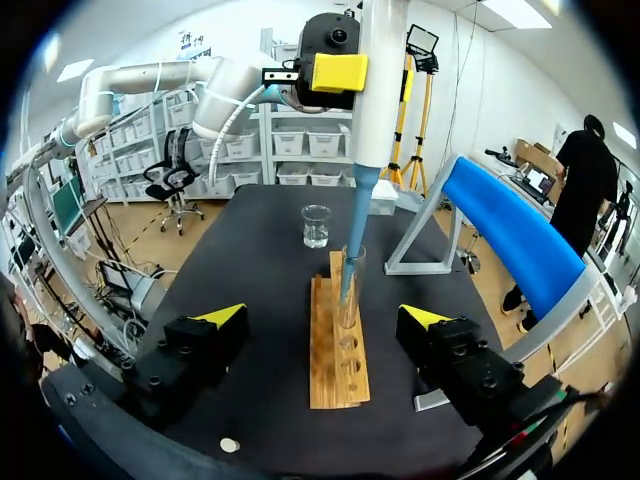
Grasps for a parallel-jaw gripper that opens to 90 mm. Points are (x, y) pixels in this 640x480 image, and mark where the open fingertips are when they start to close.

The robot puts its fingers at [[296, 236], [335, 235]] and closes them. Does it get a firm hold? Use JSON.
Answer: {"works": false, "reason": "slips"}

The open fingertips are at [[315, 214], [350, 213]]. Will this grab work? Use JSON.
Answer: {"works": false, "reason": "finger_hits_object"}

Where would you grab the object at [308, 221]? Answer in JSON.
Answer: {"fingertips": [[298, 224], [334, 224]]}

